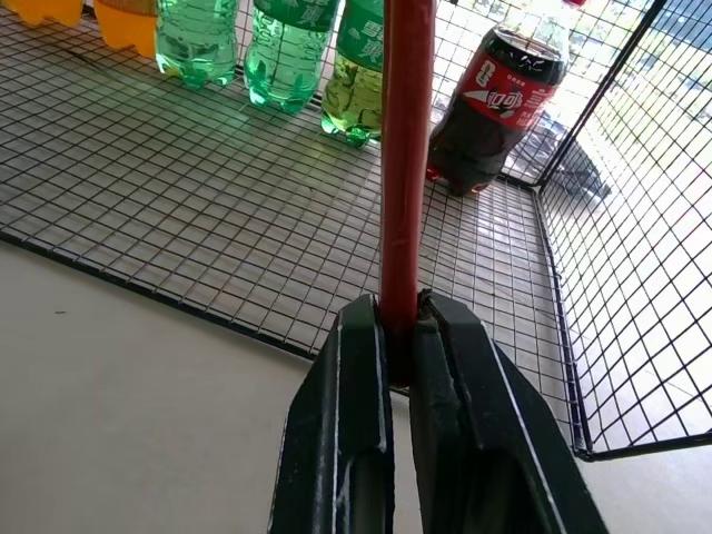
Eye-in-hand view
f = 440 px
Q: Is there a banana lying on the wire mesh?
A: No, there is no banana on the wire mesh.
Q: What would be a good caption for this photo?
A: A black gripper holds a red rod in front of a row of soft drink bottles on a black wire mesh rack.
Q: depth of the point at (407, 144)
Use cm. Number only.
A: 7.4
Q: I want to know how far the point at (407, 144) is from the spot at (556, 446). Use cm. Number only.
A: 5.1
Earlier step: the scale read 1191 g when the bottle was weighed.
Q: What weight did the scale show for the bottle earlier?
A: The scale showed 1191 g.
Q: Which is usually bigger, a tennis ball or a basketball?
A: A basketball is bigger than a tennis ball.
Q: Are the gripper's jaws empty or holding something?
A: Holding something
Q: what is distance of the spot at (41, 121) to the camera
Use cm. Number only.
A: 26.1
